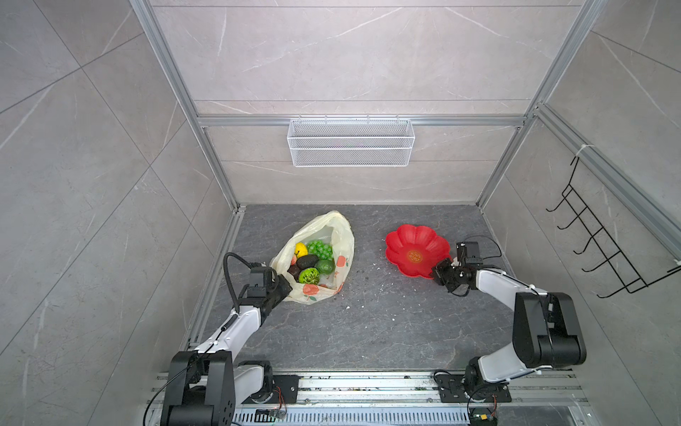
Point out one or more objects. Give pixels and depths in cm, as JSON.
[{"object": "black wire hook rack", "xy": [592, 228], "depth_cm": 72.4}, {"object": "white wire mesh basket", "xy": [316, 142], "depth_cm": 91.8}]
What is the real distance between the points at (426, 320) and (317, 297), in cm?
38.3
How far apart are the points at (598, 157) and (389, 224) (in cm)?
69.3
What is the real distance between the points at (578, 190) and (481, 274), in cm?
42.5
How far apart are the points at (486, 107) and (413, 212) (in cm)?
49.4
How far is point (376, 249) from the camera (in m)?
1.072
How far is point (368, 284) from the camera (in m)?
0.967
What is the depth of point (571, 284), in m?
0.782
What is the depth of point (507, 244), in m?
1.109
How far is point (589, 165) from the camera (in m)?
0.691
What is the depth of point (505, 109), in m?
0.925
